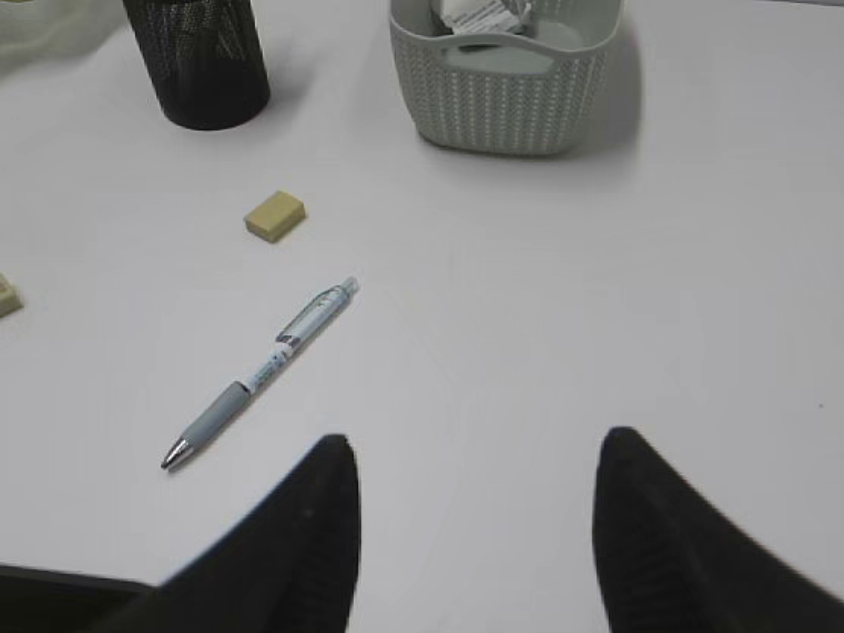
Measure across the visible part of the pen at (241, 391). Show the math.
True span ≈ 14.7 cm
Endpoints: (165, 470), (353, 278)
Span in pixels = √((353 - 165)² + (470 - 278)²) = 269 px
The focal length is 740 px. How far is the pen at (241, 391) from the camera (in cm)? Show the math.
Distance = focal length × true span / span in pixels = 740 × 14.7 / 269 = 40.4 cm
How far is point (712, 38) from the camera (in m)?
0.61
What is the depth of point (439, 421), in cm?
39.1
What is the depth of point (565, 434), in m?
0.39
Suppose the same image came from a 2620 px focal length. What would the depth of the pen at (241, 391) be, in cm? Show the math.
Distance = focal length × true span / span in pixels = 2620 × 14.7 / 269 = 143.2 cm
